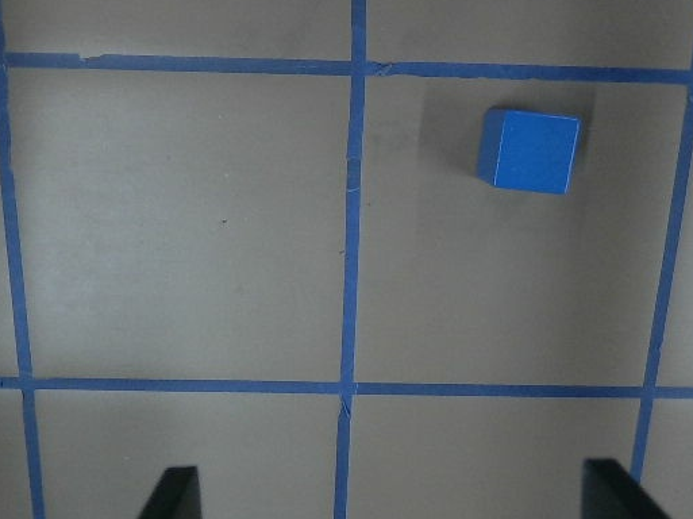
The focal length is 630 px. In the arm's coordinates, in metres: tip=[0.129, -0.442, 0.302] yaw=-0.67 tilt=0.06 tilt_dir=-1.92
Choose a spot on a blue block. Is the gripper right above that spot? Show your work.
Blue block: pixel (528, 147)
Where the gripper would land: (349, 259)
Offset right in the picture ≈ 0.114 m
Offset up in the picture ≈ 0.079 m
Picture right, in the arm's axes = (cos(yaw), sin(yaw)) = (cos(-0.67), sin(-0.67)) = (0.784, -0.621)
Picture up, in the arm's axes = (-sin(yaw), cos(yaw)) = (0.621, 0.784)
Move = offset right × picture right + offset up × picture up = 0.114 × (0.784, -0.621) + 0.079 × (0.621, 0.784) = (0.138, -0.009) m
New position = tip + move = (0.129, -0.442) + (0.138, -0.009) = (0.267, -0.451) m
Length of the move = √(0.138² + (-0.009)²) = 0.138 m
Lined up (within 0.02 m)? 0.138 ≥ 0.02, so no
